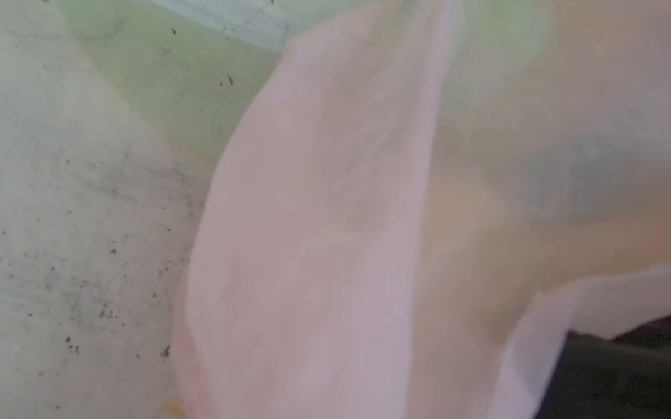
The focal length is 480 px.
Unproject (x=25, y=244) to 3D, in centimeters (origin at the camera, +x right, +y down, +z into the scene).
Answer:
(-8.4, 0.9, 12.3)

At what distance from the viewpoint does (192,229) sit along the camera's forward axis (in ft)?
0.487

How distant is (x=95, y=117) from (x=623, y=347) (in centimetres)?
14.3

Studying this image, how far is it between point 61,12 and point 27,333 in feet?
0.302

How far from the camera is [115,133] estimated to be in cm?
14.5

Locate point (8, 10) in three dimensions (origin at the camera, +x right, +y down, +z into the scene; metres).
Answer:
(-0.097, -0.054, 0.140)

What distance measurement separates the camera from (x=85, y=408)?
11.8cm

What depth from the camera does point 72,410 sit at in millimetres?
117

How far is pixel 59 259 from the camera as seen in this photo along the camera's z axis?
126 millimetres

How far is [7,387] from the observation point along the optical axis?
11.1cm

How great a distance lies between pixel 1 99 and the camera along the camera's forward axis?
0.131 metres

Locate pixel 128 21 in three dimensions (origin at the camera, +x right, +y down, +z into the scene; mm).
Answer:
(-69, -57, 158)

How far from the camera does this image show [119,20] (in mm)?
157

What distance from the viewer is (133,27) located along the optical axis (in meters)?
0.159
